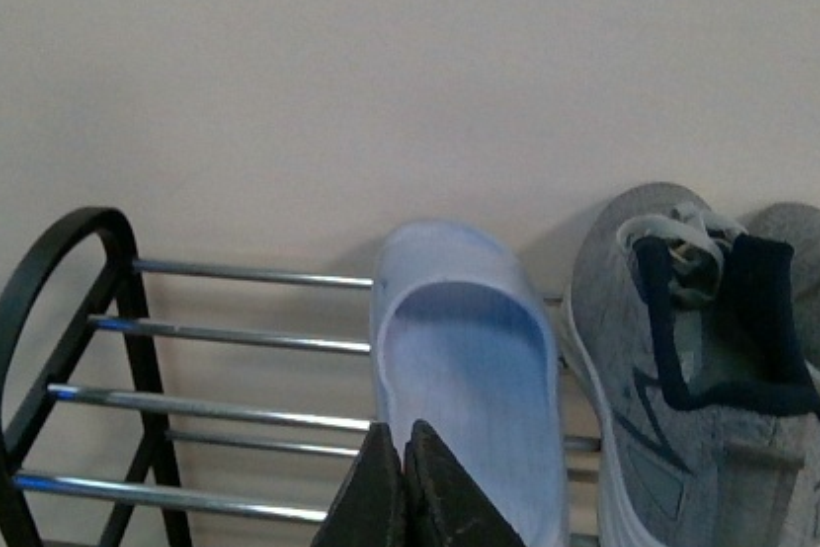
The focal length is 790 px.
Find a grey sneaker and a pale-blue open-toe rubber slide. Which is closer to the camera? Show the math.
Grey sneaker: at (718, 496), depth ≈ 25.3 cm
Pale-blue open-toe rubber slide: at (463, 334), depth ≈ 41.9 cm
Compare the depths: 25.3 < 41.9
Answer: grey sneaker
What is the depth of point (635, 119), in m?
0.441
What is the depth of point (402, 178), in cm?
47.7
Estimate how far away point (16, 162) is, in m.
0.506
